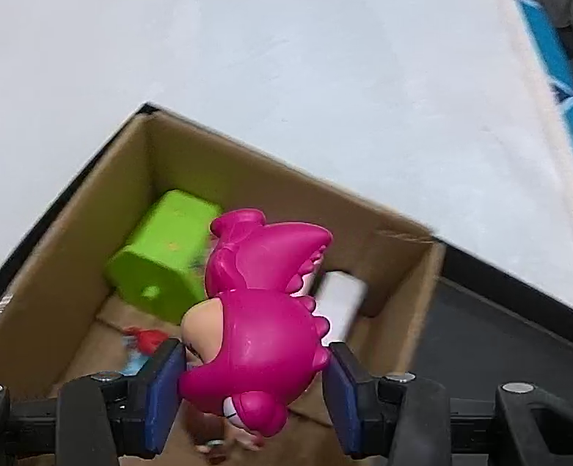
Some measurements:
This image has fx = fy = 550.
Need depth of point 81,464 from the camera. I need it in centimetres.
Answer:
roughly 6.6 centimetres
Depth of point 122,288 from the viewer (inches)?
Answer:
roughly 11.1 inches
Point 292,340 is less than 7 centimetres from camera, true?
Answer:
no
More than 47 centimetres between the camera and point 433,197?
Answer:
no
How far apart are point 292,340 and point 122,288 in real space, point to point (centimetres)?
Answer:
roughly 18.0 centimetres
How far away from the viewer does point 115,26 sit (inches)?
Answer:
roughly 16.3 inches
